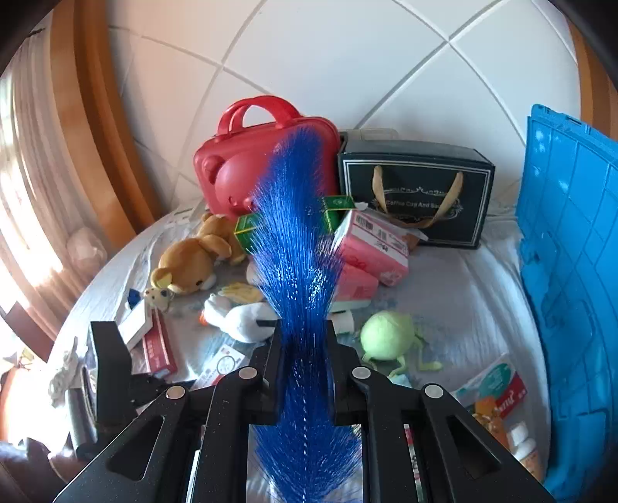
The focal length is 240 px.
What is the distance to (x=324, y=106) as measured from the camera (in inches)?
19.87

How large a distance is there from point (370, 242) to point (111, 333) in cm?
32.6

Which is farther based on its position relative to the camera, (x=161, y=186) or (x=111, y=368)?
(x=161, y=186)

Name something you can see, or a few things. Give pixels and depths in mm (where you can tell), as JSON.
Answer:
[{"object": "blue crate", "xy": [572, 271]}, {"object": "black gift box", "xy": [417, 194], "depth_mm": 358}, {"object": "blue bristly duster", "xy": [297, 240]}]

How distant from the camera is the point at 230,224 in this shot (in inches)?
16.31

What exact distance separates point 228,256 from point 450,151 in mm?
437

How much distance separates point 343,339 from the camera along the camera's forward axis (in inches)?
12.09

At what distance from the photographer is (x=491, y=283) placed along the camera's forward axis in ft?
1.039

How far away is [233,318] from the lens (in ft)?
0.988

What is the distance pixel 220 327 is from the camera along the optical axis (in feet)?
1.035

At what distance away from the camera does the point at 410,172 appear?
1.111 feet

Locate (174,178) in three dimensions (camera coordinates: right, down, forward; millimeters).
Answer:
(-491, -322, 766)

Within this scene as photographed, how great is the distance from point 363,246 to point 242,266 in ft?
0.829

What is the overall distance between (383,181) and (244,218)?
0.246m

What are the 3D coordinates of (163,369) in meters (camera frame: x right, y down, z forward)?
(-0.209, 0.156, 0.285)

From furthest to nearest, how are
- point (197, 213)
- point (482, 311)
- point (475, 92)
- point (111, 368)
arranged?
point (197, 213) → point (475, 92) → point (482, 311) → point (111, 368)

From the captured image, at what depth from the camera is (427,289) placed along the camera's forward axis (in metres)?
0.347

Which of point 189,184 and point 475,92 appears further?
point 189,184
